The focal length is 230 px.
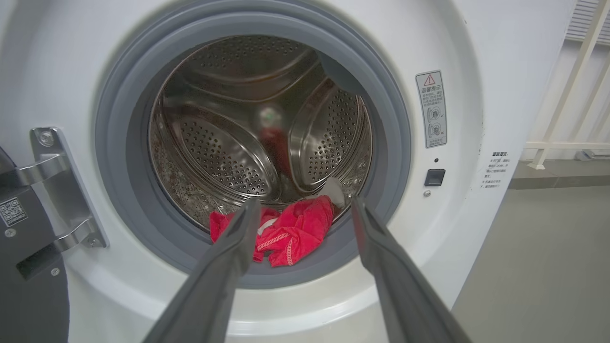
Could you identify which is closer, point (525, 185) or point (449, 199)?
point (449, 199)

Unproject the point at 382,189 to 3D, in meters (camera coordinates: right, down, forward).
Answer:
(0.096, 0.007, 0.286)

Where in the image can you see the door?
(33, 296)

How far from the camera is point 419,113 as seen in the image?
0.811 feet

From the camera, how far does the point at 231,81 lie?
52.8 centimetres

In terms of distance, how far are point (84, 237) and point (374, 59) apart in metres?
0.35

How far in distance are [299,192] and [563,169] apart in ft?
5.89

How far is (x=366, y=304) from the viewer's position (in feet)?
1.15

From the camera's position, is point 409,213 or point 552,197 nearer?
point 409,213

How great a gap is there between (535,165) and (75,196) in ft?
6.71

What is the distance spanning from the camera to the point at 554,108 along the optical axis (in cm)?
127.6

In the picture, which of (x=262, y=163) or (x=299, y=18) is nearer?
(x=299, y=18)

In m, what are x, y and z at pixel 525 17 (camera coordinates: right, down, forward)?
(0.204, -0.155, 0.199)

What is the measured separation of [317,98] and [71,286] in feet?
1.73

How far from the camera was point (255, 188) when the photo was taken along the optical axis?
2.170ft

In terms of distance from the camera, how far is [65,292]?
22.5 cm

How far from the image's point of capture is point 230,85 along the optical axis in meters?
0.53

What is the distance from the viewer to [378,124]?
25.9 cm
